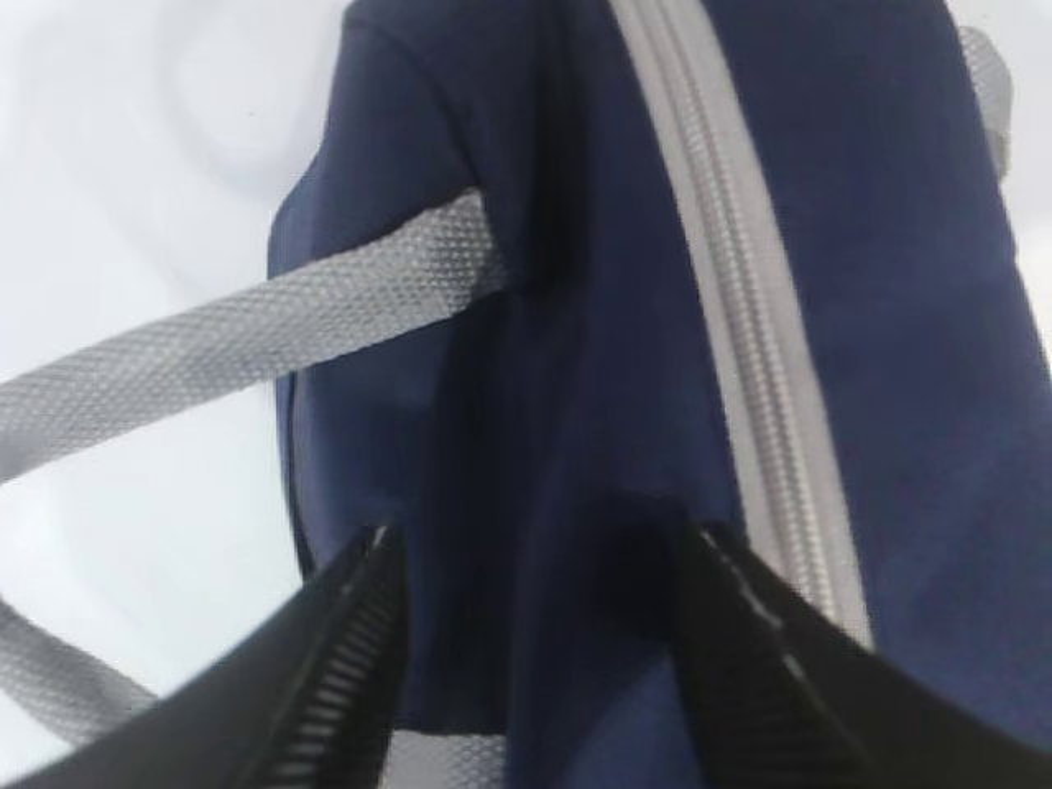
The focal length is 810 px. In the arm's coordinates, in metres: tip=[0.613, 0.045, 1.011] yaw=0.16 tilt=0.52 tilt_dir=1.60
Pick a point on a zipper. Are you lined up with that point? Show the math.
Zipper: at (806, 535)
Where the gripper would land: (544, 606)
Offset right in the image ≈ 0.033 m
Offset up in the image ≈ 0.012 m
Image right, in the arm's axes = (cos(yaw), sin(yaw)) = (cos(0.16), sin(0.16)) = (0.987, 0.159)
Image up, in the arm's axes = (-sin(yaw), cos(yaw)) = (-0.159, 0.987)
Move = offset right × image right + offset up × image up = 0.033 × (0.987, 0.159) + 0.012 × (-0.159, 0.987) = (0.031, 0.017) m
New position = tip + move = (0.613, 0.045) + (0.031, 0.017) = (0.644, 0.062) m
Length of the move = √(0.031² + 0.017²) = 0.035 m
Lined up (within 0.02 m)? 0.035 ≥ 0.02, so no
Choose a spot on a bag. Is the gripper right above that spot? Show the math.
Bag: at (636, 272)
Where the gripper would land: (544, 606)
Offset right in the image ≈ 0.012 m
Offset up in the image ≈ 0.049 m
Image right, in the arm's axes = (cos(yaw), sin(yaw)) = (cos(0.16), sin(0.16)) = (0.987, 0.159)
Image up, in the arm's axes = (-sin(yaw), cos(yaw)) = (-0.159, 0.987)
Move = offset right × image right + offset up × image up = 0.012 × (0.987, 0.159) + 0.049 × (-0.159, 0.987) = (0.004, 0.050) m
New position = tip + move = (0.613, 0.045) + (0.004, 0.050) = (0.617, 0.095) m
Length of the move = √(0.004² + 0.050²) = 0.050 m
Lined up (within 0.02 m)? 0.050 ≥ 0.02, so no
